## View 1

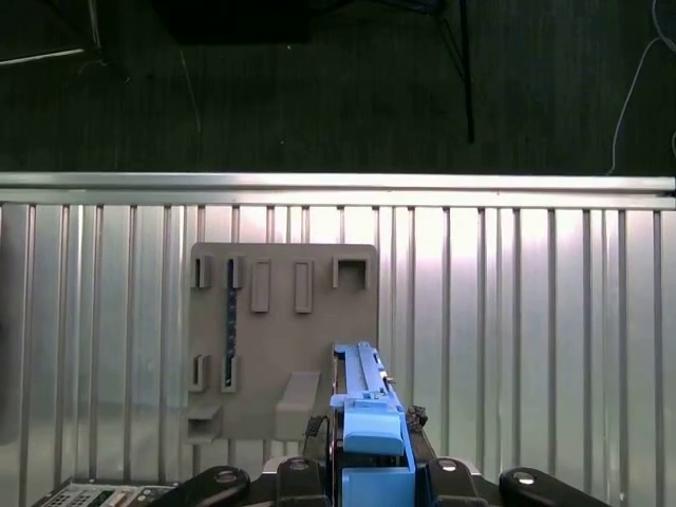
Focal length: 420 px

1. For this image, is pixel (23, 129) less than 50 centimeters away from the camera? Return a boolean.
false
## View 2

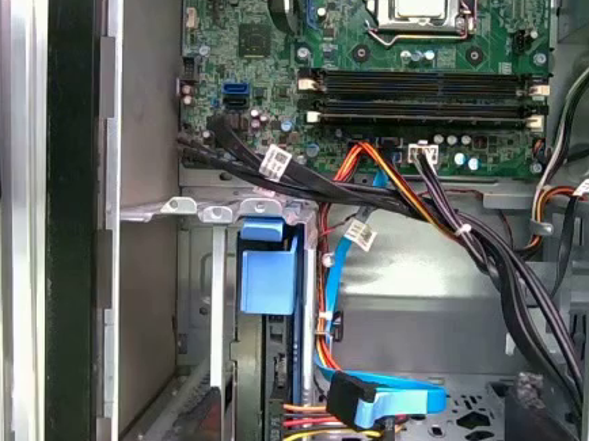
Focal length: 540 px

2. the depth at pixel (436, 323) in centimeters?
It's about 37.9 centimeters away.
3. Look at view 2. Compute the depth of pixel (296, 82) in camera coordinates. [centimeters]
Somewhere near 35.4 centimeters.
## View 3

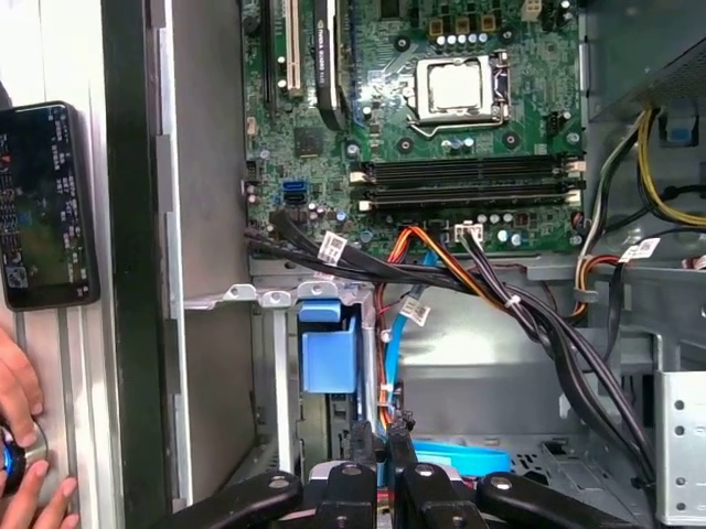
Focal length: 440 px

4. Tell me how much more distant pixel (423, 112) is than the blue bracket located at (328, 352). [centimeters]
Just about 12.6 centimeters.
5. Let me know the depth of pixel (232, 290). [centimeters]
Its depth is about 19.0 centimeters.
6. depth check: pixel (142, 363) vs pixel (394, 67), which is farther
Pixel (394, 67).
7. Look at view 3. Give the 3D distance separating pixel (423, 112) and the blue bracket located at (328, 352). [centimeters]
About 20.4 centimeters, straight-line.
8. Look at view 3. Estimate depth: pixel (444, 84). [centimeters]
Its depth is about 31.1 centimeters.
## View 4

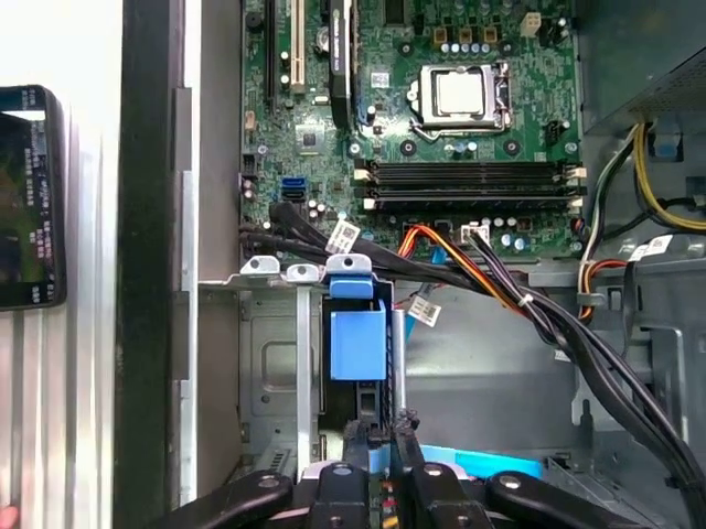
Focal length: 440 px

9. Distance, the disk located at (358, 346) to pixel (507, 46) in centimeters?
Straight line: 27.1 centimeters.
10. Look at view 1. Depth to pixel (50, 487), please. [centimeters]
46.4 centimeters from the camera.
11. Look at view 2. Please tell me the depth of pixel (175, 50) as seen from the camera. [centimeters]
Estimated at 34.9 centimeters.
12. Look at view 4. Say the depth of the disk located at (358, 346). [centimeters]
Approximately 16.6 centimeters.
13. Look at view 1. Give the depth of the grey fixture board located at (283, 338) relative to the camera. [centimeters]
The depth is 45.6 centimeters.
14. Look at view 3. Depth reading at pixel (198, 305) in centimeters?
The depth is 19.4 centimeters.
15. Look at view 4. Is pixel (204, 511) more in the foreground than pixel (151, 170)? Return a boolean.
true
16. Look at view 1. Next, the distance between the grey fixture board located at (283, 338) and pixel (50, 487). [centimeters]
Roughly 31.4 centimeters in a straight line.
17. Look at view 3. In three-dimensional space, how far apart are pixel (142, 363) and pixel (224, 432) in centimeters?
Close to 11.4 centimeters.
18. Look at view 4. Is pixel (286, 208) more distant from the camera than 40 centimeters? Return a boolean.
false
